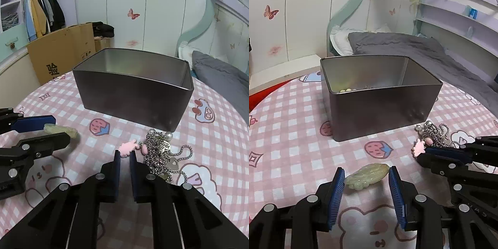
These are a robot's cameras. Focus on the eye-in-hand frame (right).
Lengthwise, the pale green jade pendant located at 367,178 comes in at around 0.040 m.
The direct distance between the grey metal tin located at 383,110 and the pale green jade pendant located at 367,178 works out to 0.078 m.
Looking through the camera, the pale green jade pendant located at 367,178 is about 0.114 m away.
